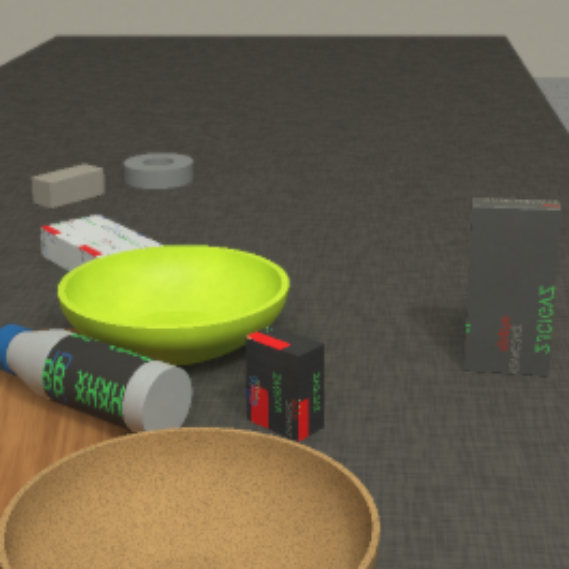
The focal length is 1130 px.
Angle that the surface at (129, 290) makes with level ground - 44 deg
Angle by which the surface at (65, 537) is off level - 44 deg
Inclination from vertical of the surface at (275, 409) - 0 deg
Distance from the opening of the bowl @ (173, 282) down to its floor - 37mm
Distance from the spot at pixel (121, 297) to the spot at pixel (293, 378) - 211mm
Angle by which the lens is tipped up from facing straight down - 69 deg
